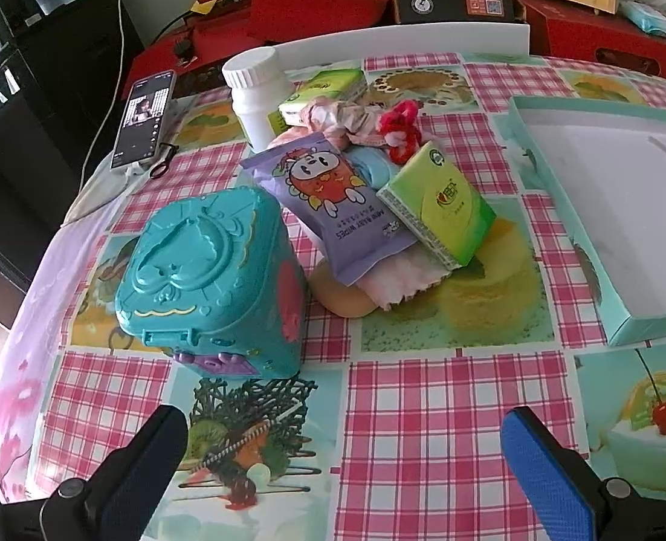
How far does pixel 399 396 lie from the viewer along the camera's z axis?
18.2cm

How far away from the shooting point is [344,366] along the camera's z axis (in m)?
0.200

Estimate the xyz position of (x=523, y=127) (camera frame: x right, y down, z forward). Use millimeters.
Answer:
(148, -116, 250)

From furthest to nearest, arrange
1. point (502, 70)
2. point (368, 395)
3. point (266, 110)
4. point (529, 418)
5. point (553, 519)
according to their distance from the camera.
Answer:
point (502, 70), point (266, 110), point (368, 395), point (529, 418), point (553, 519)

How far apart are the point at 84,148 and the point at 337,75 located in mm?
539

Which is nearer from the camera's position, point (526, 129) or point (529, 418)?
point (529, 418)

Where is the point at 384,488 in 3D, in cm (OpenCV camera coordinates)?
(2.4, 10.2, 15.2)

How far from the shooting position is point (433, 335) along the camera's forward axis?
198mm

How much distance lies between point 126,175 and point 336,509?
426 mm

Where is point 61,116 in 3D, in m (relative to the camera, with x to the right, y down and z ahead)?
(-0.481, -0.286, 0.490)

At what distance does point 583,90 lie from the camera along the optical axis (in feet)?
1.059

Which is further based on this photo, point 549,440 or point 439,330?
point 439,330

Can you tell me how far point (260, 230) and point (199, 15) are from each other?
2.305 ft

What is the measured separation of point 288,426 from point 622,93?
50.0 cm

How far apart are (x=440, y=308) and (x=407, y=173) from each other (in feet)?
0.258

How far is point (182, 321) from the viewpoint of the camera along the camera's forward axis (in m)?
0.139

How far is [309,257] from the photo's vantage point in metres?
0.252

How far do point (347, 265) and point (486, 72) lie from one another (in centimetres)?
34.0

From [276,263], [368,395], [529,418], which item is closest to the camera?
[529,418]

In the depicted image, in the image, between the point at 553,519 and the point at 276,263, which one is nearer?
the point at 553,519

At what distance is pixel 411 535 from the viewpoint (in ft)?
0.438

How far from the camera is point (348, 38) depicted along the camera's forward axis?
1.525 feet

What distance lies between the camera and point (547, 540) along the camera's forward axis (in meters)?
0.114
